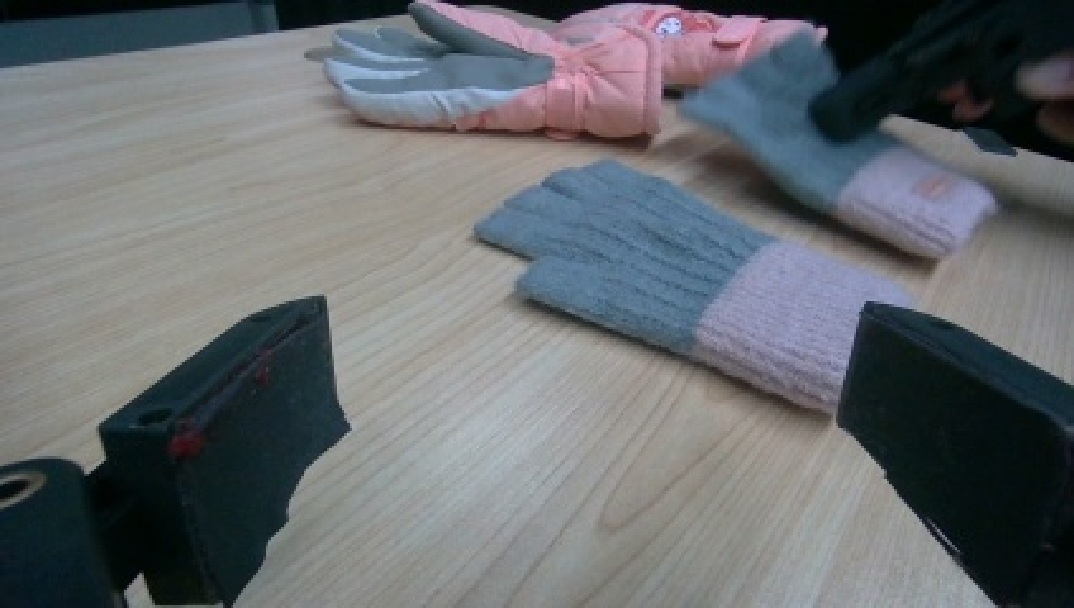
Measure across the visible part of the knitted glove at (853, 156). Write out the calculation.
Real size ~ 14.3 cm
Endpoints: (742, 71), (963, 241)
Apparent size = sqrt((963 - 742)**2 + (241 - 71)**2) = 279 px
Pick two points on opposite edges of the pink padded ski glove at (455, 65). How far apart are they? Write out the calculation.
Real size ~ 20.2 cm
Endpoints: (328, 57), (659, 80)
Apparent size = sqrt((659 - 328)**2 + (80 - 57)**2) = 332 px
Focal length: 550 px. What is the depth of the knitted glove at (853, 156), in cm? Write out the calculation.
Distance = focal length * real size / apparent size = 550 * 14.3 / 279 = 28.2 cm
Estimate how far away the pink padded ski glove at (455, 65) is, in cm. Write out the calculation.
Distance = focal length * real size / apparent size = 550 * 20.2 / 332 = 33.5 cm
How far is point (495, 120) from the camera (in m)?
0.315
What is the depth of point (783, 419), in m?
0.170
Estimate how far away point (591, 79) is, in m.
0.305
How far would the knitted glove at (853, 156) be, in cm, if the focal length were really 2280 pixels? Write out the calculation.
Distance = focal length * real size / apparent size = 2280 * 14.3 / 279 = 116.9 cm
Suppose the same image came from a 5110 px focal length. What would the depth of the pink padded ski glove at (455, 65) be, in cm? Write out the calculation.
Distance = focal length * real size / apparent size = 5110 * 20.2 / 332 = 310.9 cm
